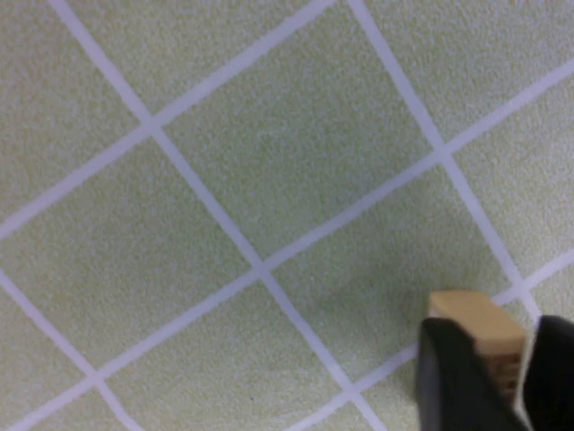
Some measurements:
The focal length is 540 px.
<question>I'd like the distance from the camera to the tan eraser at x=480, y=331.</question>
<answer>Approximately 10.8 centimetres</answer>
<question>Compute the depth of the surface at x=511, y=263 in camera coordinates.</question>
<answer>Approximately 12.6 centimetres</answer>
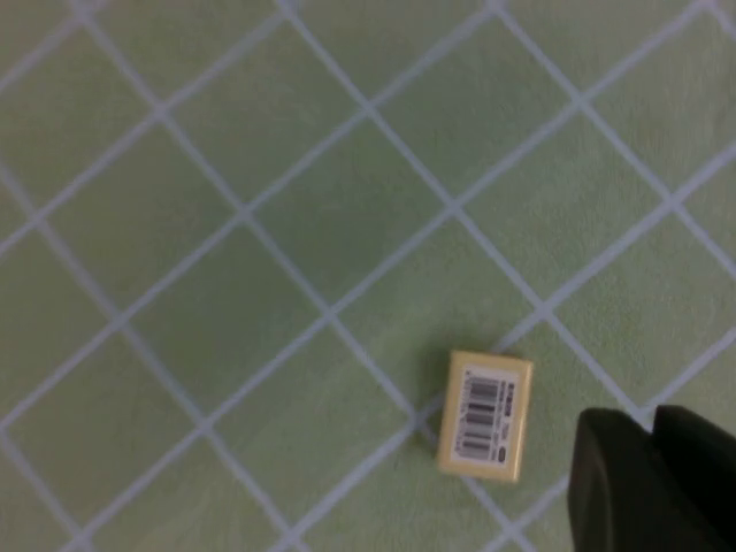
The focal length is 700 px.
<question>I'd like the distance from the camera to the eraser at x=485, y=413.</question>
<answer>Approximately 19.8 centimetres</answer>
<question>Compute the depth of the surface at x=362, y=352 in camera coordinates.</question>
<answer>Approximately 20.6 centimetres</answer>
